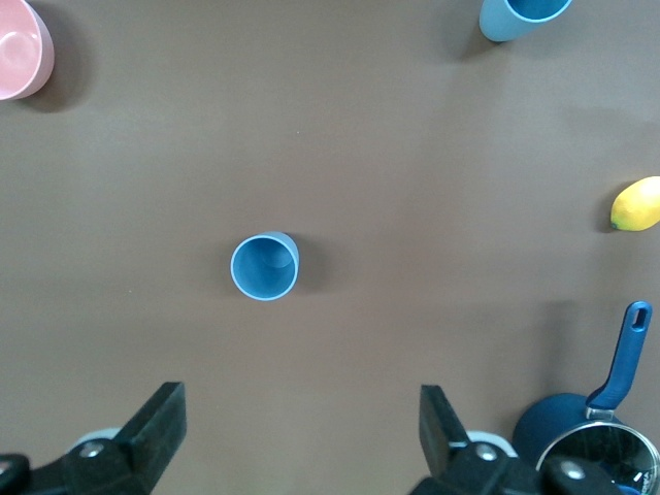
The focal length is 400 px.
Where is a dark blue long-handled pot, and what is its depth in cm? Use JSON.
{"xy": [588, 433], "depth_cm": 52.2}
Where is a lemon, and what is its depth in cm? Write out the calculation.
Pixel: (637, 204)
Endpoints: (634, 183), (634, 231)
Apparent size = 231 − 183 = 48 px
Physical size ≈ 6.4 cm
Distance from the camera = focal length × physical size ÷ apparent size = 400 × 6.4 ÷ 48 = 53.3 cm
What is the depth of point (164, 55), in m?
0.52
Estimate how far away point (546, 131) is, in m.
0.53
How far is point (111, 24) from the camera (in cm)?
51.2
